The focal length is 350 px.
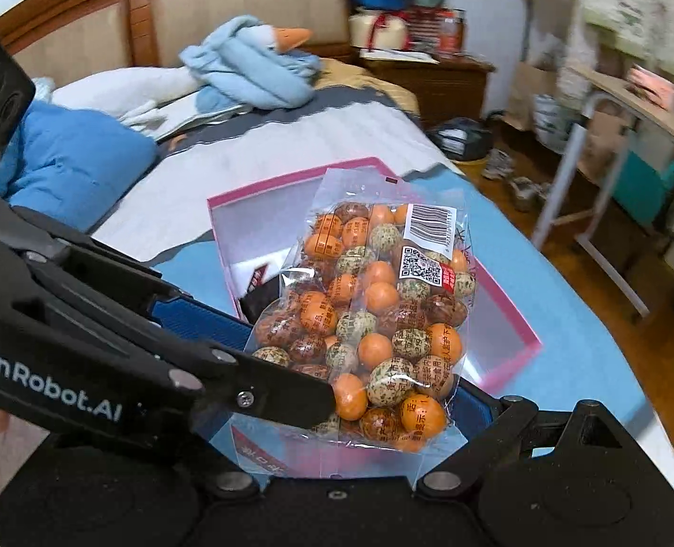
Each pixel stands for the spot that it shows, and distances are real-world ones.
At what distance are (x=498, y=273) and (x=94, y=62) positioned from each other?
125.4 centimetres

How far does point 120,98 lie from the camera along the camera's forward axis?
2.342 feet

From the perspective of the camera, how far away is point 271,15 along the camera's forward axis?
35.21 inches

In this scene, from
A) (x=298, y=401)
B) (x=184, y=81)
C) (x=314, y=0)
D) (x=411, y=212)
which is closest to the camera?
(x=298, y=401)

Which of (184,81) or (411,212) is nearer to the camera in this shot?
(411,212)

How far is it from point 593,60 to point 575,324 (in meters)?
1.06

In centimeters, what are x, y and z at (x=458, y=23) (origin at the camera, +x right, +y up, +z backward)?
(40.4, 85.4, -92.3)

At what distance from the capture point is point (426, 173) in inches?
23.52

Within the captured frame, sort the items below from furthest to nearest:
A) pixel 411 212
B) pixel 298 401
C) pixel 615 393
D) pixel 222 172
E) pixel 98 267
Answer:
pixel 222 172, pixel 615 393, pixel 411 212, pixel 98 267, pixel 298 401

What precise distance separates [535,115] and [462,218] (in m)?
1.49

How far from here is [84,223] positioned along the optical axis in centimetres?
51.6

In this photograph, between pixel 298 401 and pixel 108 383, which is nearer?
pixel 108 383

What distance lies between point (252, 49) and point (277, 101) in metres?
0.16

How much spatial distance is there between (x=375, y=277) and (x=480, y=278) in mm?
176

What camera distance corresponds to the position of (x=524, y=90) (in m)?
1.31

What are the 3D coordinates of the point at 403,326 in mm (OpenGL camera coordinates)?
(27, -21, -139)

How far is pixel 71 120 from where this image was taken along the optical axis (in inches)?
21.25

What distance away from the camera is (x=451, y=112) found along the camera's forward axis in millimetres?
1090

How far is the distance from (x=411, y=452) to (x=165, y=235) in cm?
51.1

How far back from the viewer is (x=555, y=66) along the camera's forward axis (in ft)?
3.90

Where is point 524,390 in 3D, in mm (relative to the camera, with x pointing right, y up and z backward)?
(193, -117, -313)

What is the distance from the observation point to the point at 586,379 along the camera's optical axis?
1.029 ft

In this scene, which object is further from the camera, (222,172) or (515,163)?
(515,163)
